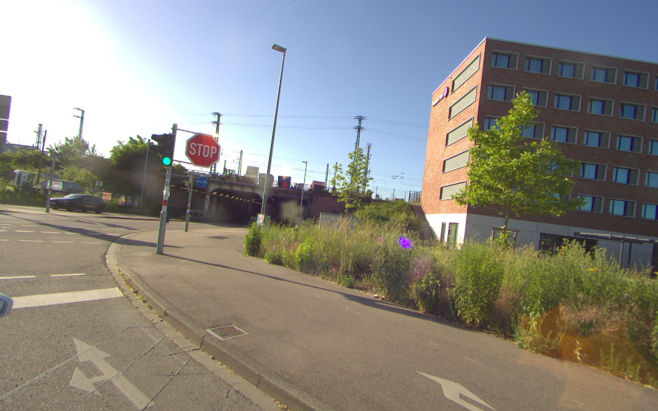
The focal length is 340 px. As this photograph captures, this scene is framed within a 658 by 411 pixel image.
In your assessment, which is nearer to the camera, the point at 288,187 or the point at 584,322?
the point at 584,322

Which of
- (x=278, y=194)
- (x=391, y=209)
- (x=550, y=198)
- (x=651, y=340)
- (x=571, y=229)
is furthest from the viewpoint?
(x=278, y=194)

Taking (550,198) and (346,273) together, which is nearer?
(346,273)

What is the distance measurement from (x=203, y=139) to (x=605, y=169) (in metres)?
37.7

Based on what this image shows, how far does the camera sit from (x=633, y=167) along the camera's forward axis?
106 ft

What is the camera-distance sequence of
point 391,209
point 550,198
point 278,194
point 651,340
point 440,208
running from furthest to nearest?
1. point 278,194
2. point 391,209
3. point 440,208
4. point 550,198
5. point 651,340

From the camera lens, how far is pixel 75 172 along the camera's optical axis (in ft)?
150

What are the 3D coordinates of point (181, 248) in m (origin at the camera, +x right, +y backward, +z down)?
(-4.70, -10.64, 1.02)

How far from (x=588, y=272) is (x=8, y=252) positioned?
1097 centimetres

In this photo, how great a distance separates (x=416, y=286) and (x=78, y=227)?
14.3m

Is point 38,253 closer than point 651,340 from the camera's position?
No

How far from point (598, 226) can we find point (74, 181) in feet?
193

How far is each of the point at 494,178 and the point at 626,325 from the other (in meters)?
7.62

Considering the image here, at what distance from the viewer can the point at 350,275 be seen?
25.3 feet

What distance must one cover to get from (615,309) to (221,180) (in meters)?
46.1

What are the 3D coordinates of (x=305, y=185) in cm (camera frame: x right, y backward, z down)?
(-353, -4725, -400)

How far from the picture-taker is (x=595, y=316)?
5.19 meters

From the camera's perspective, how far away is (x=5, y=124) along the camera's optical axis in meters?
17.8

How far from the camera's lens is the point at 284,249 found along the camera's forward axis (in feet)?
31.3

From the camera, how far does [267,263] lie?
9.11m

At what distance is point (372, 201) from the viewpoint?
153 feet

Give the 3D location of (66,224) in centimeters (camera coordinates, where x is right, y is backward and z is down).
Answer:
(-1166, -1494, 42)

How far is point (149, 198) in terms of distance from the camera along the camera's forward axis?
4516 cm
